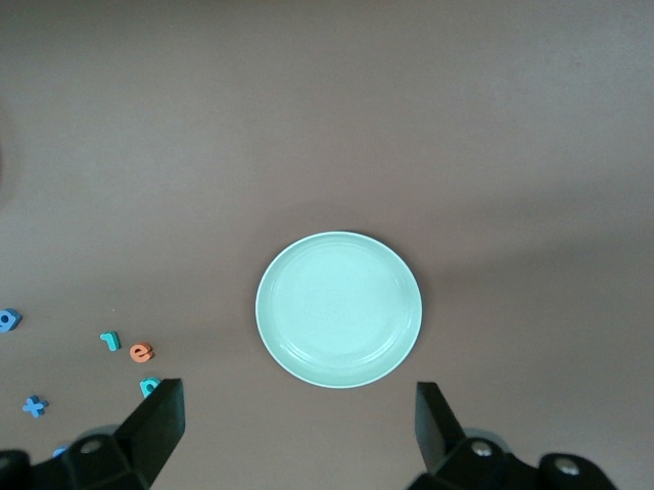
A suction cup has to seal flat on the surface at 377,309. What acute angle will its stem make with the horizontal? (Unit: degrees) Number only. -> 87
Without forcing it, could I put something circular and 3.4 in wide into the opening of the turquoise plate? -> Yes
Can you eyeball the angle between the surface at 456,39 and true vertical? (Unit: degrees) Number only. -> 90
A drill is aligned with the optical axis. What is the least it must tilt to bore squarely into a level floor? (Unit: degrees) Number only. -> 12
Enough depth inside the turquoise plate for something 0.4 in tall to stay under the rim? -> Yes
